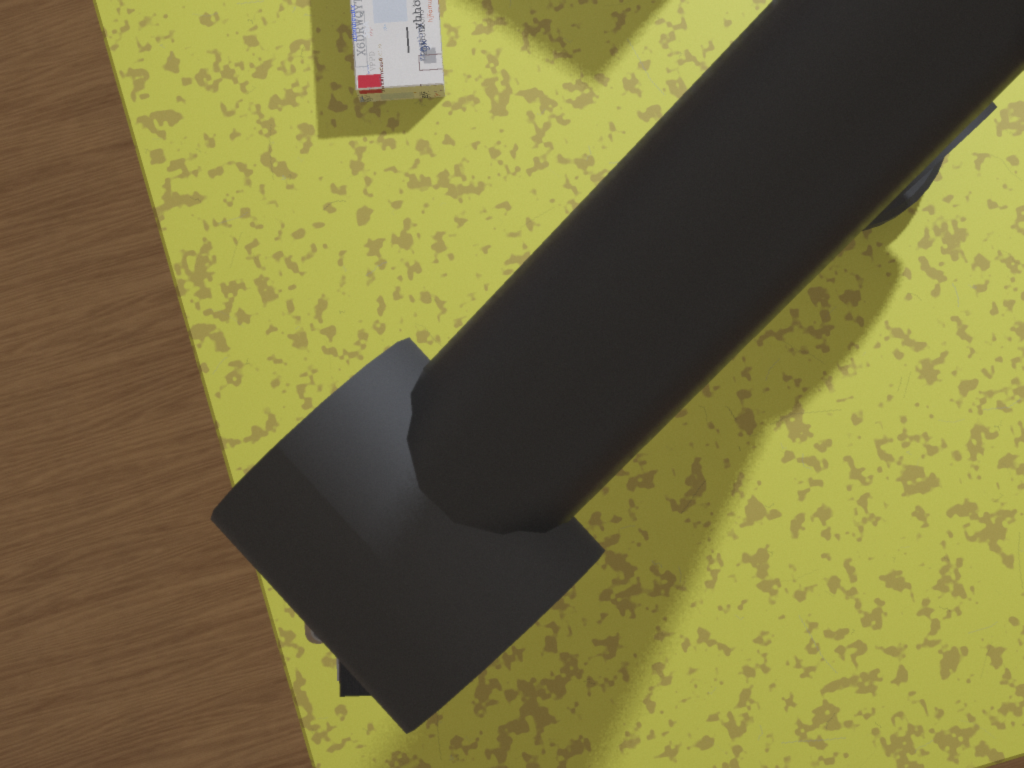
**Depth to the spot at <367, 69>, please. Use cm.**
130

**quick check: the spot at <17, 596> or the spot at <926, 384> closer to cam?**
spot at <926, 384>

**I'd like the distance from the camera to the spot at <113, 273>. Use cm.**
224

**Need to know the nearer one: the spot at <776, 646> or the spot at <400, 626>.**
spot at <400, 626>

**How far does the camera sit from the spot at <362, 92> in cm?**
131

